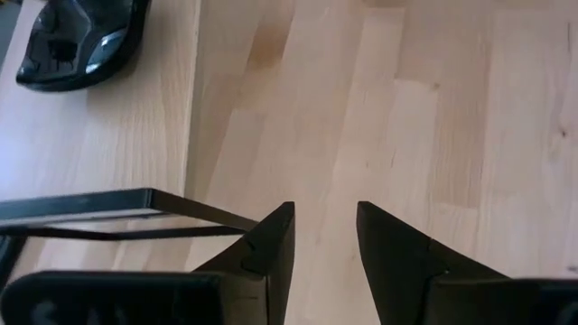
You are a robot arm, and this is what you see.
Q: How far away from the viewer does the surface at (x=498, y=242) sit? Give it in centimetres.
A: 26.0cm
Q: Between the surface at (x=143, y=226) and the surface at (x=88, y=62), what's the distance? Give it in centimetres.
A: 21.5cm
Q: how far is the surface at (x=558, y=35) from the surface at (x=479, y=162) in real life
Give it in centimetres.
A: 16.2cm
Q: The surface at (x=143, y=226) vs the surface at (x=88, y=62), which is nearer the lens?
A: the surface at (x=88, y=62)
Q: What's the z-distance of the surface at (x=479, y=162) from the camera? Give it in centimetres.
A: 28.3cm
